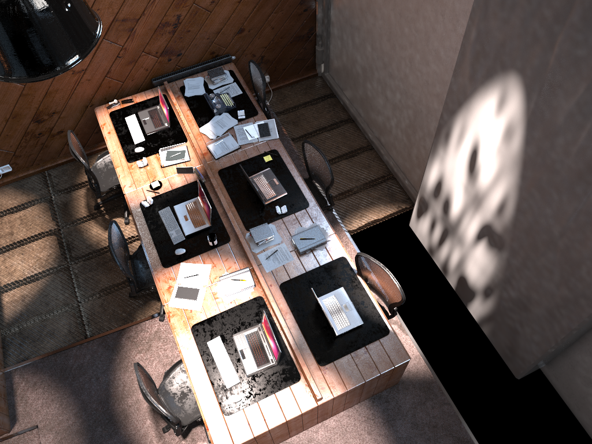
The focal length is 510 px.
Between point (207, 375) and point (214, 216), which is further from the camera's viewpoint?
point (214, 216)

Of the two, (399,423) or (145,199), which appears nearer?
(399,423)

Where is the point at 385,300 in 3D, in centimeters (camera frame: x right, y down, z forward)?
(82, 72, 468)

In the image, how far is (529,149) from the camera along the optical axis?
11.2ft

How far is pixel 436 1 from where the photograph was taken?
14.0 feet

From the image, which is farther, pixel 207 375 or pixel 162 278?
pixel 162 278

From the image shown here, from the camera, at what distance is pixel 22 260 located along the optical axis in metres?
5.76

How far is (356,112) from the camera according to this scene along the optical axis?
6.66 m

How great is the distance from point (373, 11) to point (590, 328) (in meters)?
3.60

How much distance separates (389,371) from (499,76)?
8.02ft

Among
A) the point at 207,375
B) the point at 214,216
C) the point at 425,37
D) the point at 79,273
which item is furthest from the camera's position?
the point at 79,273

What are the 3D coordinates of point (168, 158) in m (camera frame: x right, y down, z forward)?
(-1.37, -0.69, 5.50)

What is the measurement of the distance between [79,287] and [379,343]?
3.30m

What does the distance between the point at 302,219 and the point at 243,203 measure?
2.04 ft

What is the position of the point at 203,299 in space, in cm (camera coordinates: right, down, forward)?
(-84, 70, 462)

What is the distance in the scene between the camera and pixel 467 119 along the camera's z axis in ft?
12.9

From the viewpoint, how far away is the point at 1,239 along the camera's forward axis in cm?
591

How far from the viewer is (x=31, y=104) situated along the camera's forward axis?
5713 mm

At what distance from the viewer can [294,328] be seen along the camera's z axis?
4.45 meters

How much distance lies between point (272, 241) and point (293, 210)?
413 mm

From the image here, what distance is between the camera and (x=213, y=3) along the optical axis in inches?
225

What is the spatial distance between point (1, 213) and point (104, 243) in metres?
1.41

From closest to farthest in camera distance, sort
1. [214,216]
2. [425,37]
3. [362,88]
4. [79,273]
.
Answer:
[425,37] < [214,216] < [79,273] < [362,88]
